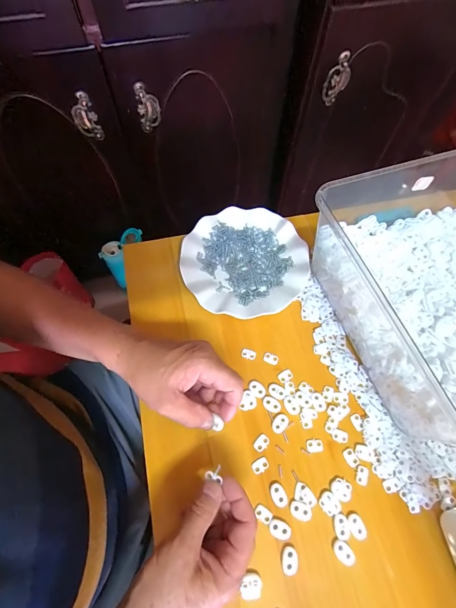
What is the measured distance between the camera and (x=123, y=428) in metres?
0.453

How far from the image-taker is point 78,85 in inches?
20.89

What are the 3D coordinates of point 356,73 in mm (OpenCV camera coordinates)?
(238, -429, 584)

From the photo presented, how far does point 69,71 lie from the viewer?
508 millimetres

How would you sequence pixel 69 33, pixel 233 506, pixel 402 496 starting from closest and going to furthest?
pixel 233 506 < pixel 402 496 < pixel 69 33

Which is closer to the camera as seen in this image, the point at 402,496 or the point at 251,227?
the point at 402,496

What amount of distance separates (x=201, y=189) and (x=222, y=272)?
1.448ft

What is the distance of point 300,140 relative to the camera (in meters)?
0.699

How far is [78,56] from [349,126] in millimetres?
528

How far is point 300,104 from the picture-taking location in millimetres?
633

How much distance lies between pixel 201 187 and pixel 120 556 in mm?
754

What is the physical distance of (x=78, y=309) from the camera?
1.110 ft

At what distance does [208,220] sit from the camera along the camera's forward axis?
48.8 centimetres

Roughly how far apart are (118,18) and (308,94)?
34.8cm

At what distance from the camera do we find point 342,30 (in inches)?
20.45

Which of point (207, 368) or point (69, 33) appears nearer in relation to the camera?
point (207, 368)

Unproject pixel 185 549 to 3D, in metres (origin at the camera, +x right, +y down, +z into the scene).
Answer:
(-0.034, 0.198, 0.254)

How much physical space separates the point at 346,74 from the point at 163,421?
2.186 feet

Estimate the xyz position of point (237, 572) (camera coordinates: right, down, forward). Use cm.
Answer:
(0.8, 21.8, 25.6)

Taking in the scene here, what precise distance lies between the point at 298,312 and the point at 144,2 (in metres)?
0.489

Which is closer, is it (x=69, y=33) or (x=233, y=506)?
(x=233, y=506)

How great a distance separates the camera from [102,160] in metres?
0.685

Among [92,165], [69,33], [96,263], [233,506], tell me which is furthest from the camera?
[96,263]
